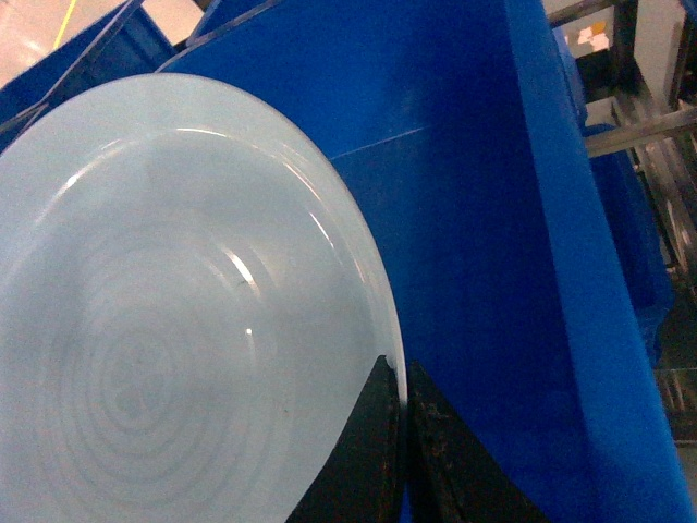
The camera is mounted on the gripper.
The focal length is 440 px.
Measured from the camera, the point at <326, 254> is 11.4 cm away.
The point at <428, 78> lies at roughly 38.5 cm from the camera.
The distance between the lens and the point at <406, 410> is 8.5 cm.
